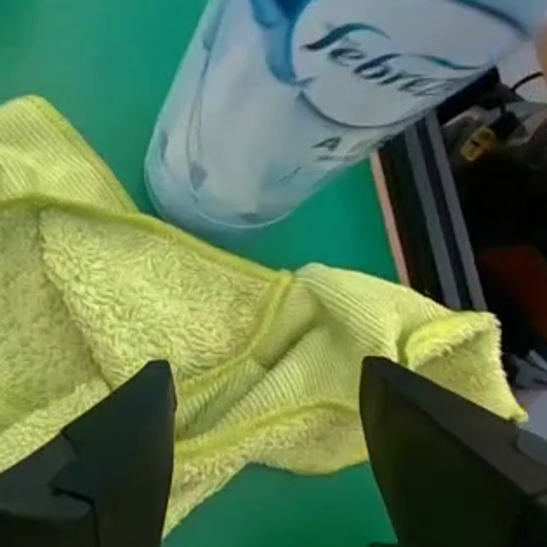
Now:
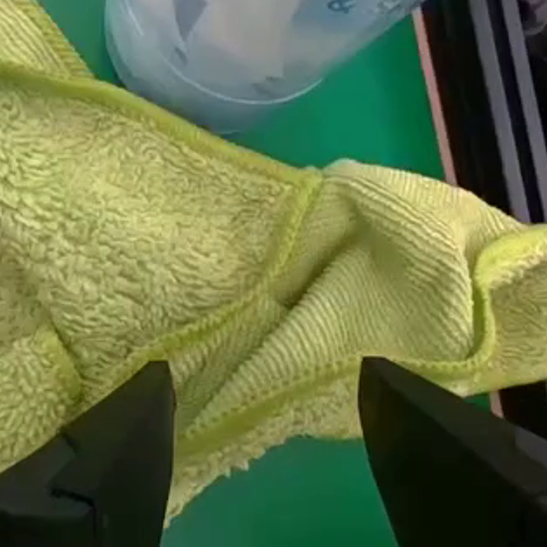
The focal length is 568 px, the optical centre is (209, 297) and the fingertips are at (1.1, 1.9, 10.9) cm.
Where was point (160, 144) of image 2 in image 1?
[180, 254]
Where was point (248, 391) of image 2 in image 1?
[236, 424]
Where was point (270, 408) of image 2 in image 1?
[249, 433]
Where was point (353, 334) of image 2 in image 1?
[313, 387]
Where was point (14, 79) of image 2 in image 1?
[85, 213]
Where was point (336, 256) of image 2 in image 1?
[304, 332]
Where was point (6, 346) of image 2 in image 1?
[69, 390]
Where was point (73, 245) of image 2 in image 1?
[119, 321]
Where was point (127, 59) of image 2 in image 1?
[160, 198]
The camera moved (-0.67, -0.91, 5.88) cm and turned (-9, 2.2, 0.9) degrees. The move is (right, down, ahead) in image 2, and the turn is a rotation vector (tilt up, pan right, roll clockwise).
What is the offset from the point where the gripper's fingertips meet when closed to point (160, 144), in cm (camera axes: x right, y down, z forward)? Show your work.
Same point in image 1: (180, 254)
Lens distortion: small
Corrected for the turn = (180, 254) rotated by (9, -2.2, -0.9) degrees = (156, 163)
Disparity in y = 163 - 144 = 19 px
Pixels from centre = 163 - 297 = -134 px
Depth = (focal length × move down - pixels from centre × move ahead) / disparity = (568 × (-0.91) - (-134) × 5.88) / 19 = (-516.88 - (-787.92)) / 19 = 271.04 / 19 = 14.3 cm
Right of the camera = (x - centre x) × depth / focal length = (160 - 209) × 14.3 / 568 = -1.2 cm
Down from the camera = (y - centre y) × depth / focal length = (144 - 297) × 14.3 / 568 = -3.9 cm
From the fingertips = (right, down, depth) - fingertips = (-1.2, -3.9, 14.3) - (1.1, 1.9, 10.9) = (-2.3, -5.8, 3.4) cm
Is that point where the fingertips would close? no
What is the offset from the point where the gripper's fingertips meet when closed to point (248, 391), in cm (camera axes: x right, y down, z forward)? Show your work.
Same point in image 1: (236, 424)
Lens distortion: small
Corrected for the turn = (236, 424) rotated by (9, -2.2, -0.9) degrees = (215, 332)
Disparity in y = 332 - 391 = -59 px
Pixels from centre = 332 - 297 = 35 px
Depth = (focal length × move down - pixels from centre × move ahead) / disparity = (568 × (-0.91) - 35 × 5.88) / (-59) = (-516.88 - 205.8) / (-59) = -722.68 / (-59) = 12.2 cm
Right of the camera = (x - centre x) × depth / focal length = (248 - 209) × 12.2 / 568 = 0.8 cm
Down from the camera = (y - centre y) × depth / focal length = (391 - 297) × 12.2 / 568 = 2.0 cm
From the fingertips = (right, down, depth) - fingertips = (0.8, 2.0, 12.2) - (1.1, 1.9, 10.9) = (-0.3, 0.1, 1.3) cm
Is that point where the fingertips would close? maybe
